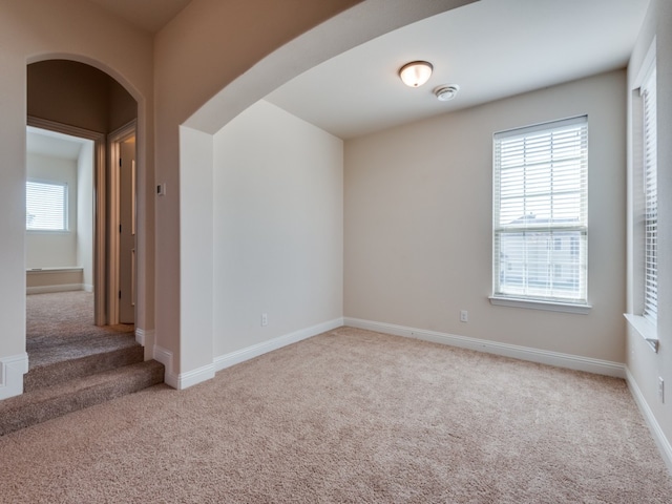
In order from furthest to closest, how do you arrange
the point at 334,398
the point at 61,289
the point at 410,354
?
1. the point at 61,289
2. the point at 410,354
3. the point at 334,398

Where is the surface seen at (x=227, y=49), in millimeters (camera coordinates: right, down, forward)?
(-741, -1378, 2207)

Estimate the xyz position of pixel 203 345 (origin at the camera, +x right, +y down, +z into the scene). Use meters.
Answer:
(-1.13, 0.80, 2.75)

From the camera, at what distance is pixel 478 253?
3.62m

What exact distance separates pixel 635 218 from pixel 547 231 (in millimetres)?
716

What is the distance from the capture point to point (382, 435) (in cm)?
199

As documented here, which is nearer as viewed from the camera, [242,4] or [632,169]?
[242,4]

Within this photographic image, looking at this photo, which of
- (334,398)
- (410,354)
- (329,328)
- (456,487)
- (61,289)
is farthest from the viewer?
(61,289)

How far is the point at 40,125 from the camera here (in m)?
3.16

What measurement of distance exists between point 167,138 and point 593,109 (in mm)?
3785

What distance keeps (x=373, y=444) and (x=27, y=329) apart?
3680 millimetres

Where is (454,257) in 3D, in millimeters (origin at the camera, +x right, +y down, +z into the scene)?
(1383, 68, 3789)

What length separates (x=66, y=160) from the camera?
6.88m

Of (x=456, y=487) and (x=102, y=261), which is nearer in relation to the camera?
(x=456, y=487)

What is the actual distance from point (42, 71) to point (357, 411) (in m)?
4.32

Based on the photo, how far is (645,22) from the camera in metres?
2.20

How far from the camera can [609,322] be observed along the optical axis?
293 cm

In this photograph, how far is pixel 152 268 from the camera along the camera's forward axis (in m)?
2.83

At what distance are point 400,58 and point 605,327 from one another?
2.99 m

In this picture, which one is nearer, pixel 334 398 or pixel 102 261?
pixel 334 398

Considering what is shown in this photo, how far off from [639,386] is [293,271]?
3257 mm

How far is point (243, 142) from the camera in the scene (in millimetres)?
3295

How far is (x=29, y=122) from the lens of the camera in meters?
3.06
